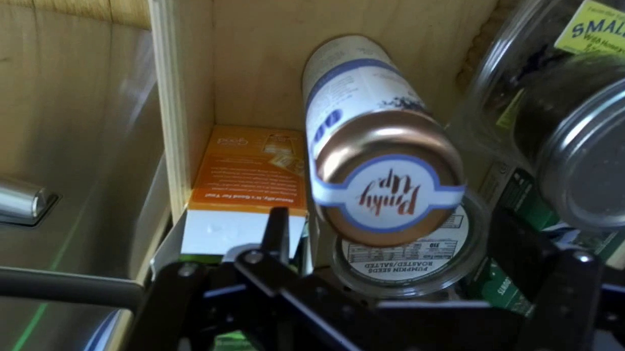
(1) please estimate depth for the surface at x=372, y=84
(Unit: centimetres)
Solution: It's roughly 17.6 cm from the lens.
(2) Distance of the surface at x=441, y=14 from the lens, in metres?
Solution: About 0.246 m from the camera.
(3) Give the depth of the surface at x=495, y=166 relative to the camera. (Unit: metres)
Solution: Looks like 0.304 m.
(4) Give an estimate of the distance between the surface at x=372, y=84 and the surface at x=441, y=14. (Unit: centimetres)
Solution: Somewhere around 11.0 cm.
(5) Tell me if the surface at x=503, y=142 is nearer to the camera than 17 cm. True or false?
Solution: false
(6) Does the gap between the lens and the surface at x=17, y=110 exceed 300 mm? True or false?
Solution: true
